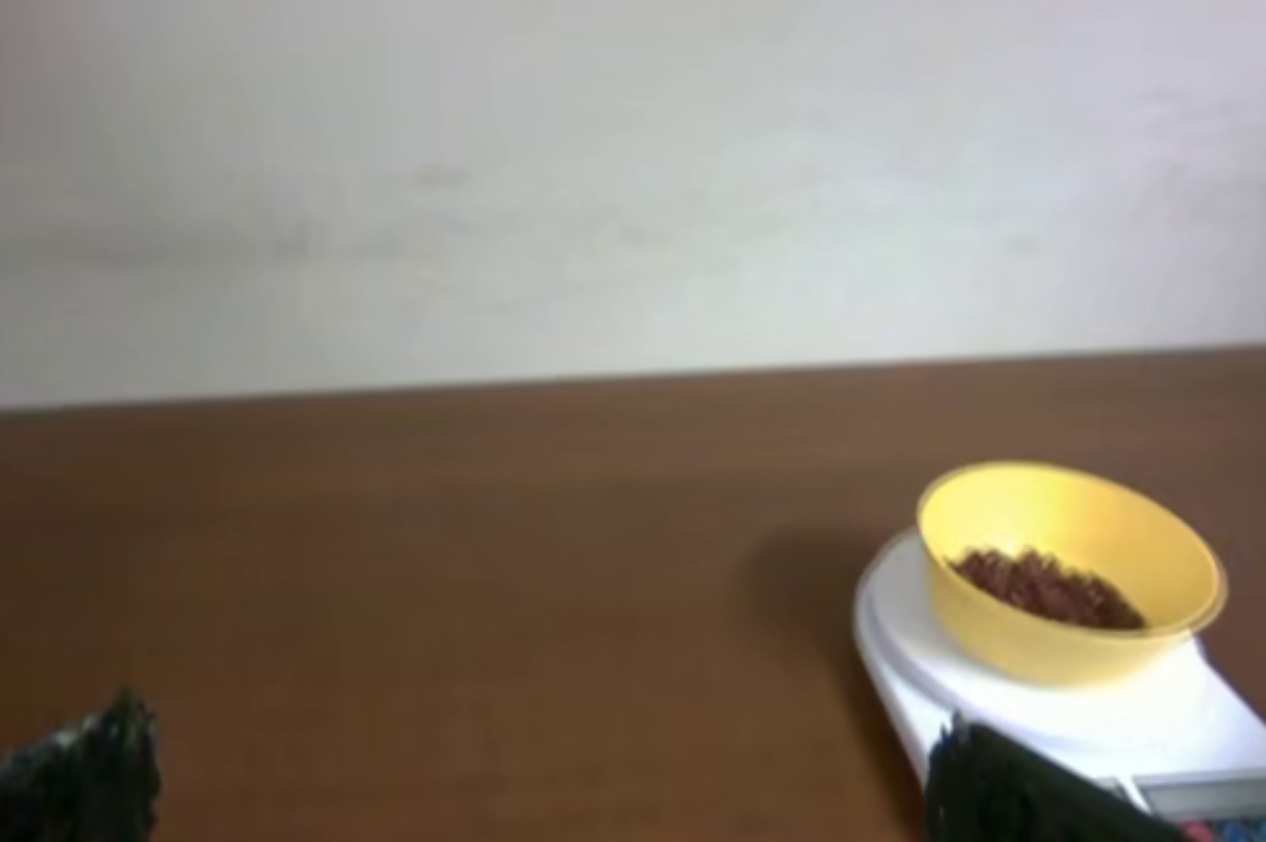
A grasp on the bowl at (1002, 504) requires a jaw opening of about 11.9 cm.
